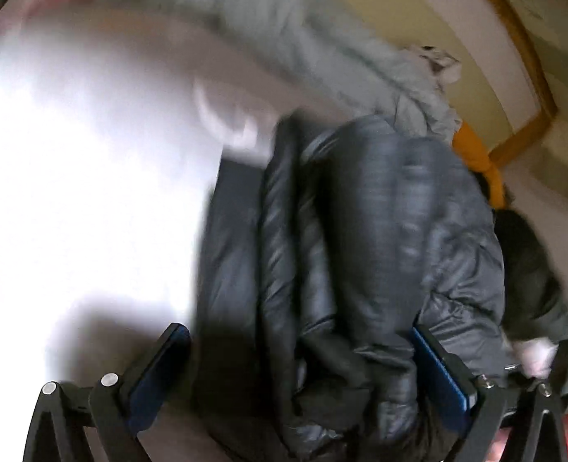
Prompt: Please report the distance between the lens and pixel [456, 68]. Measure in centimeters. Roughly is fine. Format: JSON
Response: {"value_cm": 60}

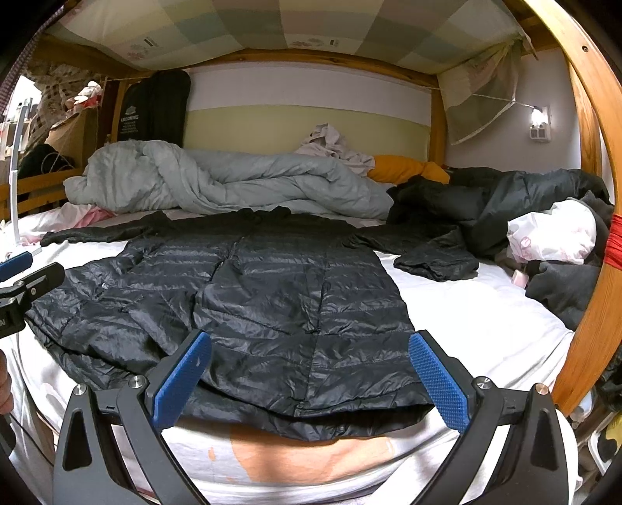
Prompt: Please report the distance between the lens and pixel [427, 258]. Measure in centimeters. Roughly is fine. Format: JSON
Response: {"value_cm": 42}

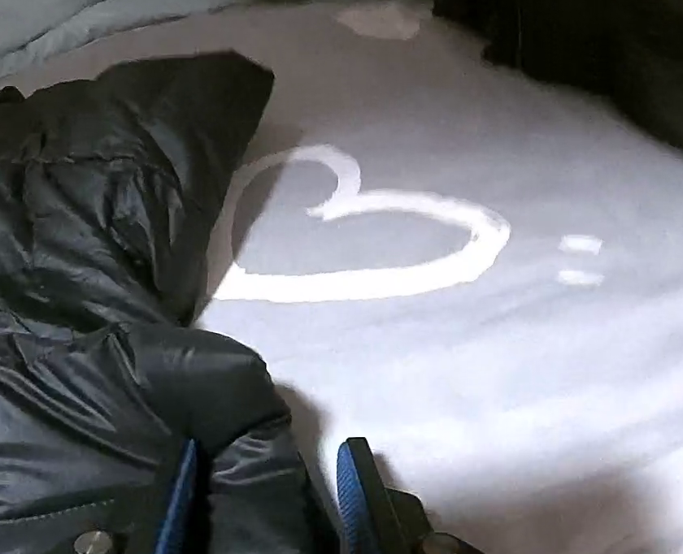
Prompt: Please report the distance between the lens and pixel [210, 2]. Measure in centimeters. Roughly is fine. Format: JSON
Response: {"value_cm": 53}

